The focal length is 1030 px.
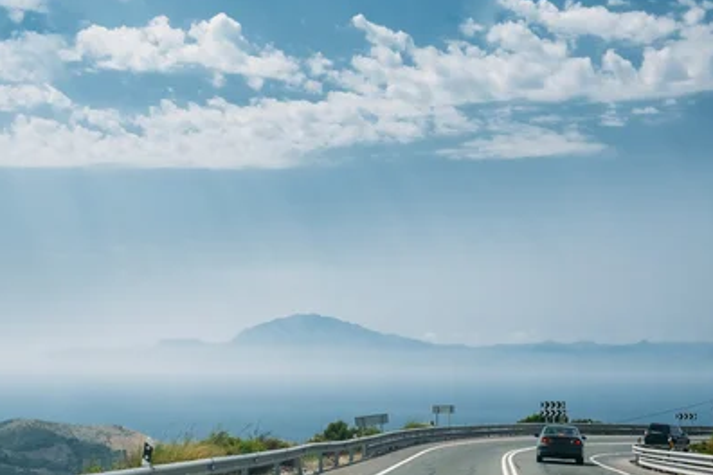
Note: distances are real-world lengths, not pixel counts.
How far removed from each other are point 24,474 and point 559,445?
2801 cm

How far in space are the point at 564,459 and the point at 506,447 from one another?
1408 centimetres

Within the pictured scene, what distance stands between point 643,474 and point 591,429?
46354 millimetres

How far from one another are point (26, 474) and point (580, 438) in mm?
28561

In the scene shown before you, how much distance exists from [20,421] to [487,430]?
32.4m

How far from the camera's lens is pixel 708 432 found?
248 ft

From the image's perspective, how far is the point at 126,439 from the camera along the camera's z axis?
2701 centimetres

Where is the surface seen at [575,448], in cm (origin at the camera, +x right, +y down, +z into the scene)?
(827, 800, 3878)

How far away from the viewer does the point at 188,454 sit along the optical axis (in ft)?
85.2

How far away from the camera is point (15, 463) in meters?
58.2

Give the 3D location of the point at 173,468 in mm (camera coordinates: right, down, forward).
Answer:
(-3035, 3845, 17083)

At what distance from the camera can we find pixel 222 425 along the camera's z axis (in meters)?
31.8

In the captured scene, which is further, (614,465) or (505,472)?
(614,465)

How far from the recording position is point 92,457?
22.2 meters

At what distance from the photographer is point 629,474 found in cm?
3337

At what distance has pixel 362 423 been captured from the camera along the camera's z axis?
168ft

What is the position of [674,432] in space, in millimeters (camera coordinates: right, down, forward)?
(17689, 10880, 57111)

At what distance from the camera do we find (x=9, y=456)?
60.3 meters

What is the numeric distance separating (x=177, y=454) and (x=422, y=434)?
105ft
